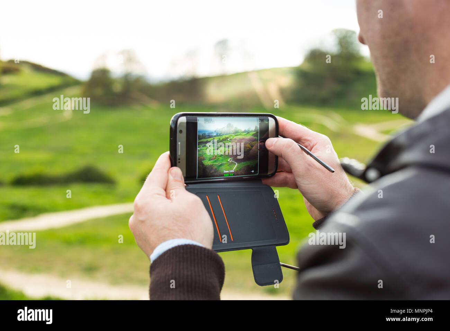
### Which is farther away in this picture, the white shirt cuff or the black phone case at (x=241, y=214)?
the black phone case

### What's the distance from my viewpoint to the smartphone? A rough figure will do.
678 mm

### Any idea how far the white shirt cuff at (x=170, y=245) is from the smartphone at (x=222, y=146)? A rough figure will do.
204 mm

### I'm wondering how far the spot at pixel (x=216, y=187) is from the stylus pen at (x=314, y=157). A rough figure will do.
150 mm

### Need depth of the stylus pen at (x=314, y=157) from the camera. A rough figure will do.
669 mm

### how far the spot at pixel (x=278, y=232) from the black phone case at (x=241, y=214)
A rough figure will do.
60 mm

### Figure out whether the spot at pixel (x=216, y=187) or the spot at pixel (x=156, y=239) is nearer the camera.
the spot at pixel (x=156, y=239)

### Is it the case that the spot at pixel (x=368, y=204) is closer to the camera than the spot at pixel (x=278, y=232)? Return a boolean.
true

